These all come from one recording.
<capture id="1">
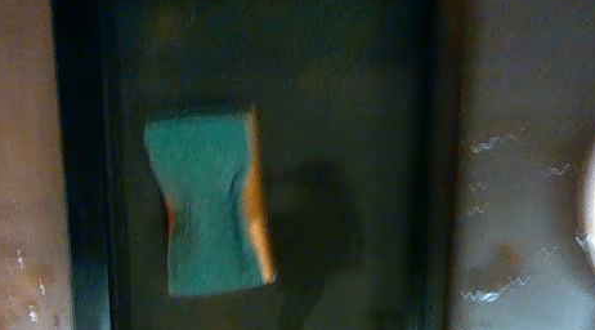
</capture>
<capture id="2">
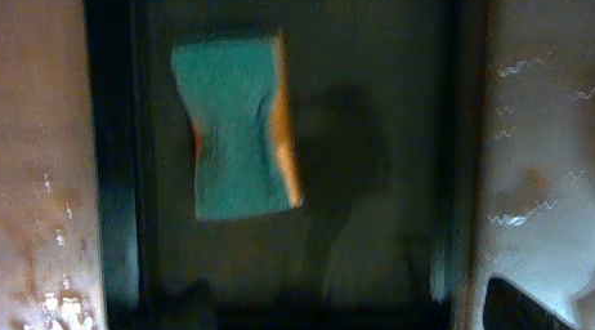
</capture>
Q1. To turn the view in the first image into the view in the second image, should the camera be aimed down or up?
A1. down

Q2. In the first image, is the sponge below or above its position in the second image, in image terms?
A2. below

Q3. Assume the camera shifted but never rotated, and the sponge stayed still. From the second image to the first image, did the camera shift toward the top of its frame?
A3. yes

